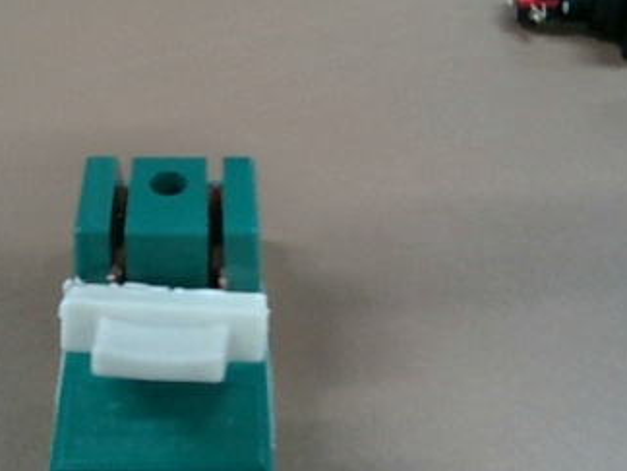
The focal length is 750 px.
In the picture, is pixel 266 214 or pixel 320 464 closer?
pixel 320 464

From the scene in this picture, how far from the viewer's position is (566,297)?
225mm

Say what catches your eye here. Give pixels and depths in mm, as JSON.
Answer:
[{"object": "white lever", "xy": [167, 332], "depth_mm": 134}]

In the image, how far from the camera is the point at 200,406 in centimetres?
14.8

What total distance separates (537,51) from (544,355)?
166 mm

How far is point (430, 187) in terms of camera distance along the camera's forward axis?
25.7 centimetres

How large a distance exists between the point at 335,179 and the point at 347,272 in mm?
43

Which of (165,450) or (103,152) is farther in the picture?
(103,152)

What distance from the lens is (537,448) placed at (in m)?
0.186

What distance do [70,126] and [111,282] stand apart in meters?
0.121

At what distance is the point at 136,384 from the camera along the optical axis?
15.0cm

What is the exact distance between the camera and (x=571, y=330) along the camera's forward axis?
21.6 cm

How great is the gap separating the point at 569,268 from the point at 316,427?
0.099 meters

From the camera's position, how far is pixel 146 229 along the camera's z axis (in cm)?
16.0

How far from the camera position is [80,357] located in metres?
0.153

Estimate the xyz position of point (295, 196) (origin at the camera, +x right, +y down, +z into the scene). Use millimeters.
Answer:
(-6, -13, 246)

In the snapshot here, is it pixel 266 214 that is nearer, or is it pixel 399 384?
pixel 399 384

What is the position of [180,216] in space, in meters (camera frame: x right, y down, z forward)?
(-0.029, -0.004, 0.164)
